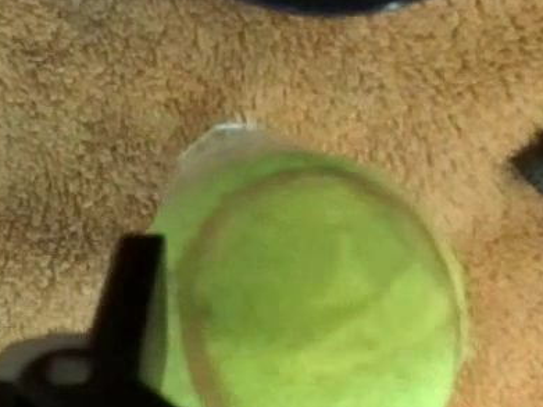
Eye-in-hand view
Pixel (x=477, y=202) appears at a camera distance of 28 cm.
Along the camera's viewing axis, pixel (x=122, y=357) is 12 cm out.
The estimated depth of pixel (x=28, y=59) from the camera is 25 cm.
